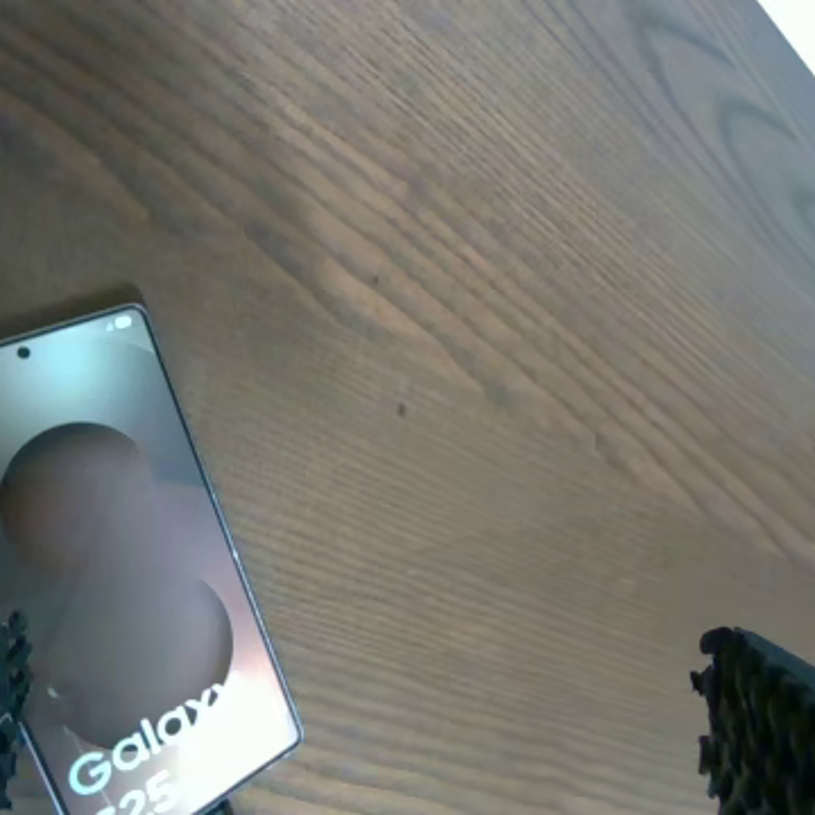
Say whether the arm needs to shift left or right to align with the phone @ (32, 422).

left

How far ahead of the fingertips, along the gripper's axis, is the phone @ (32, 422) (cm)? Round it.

12

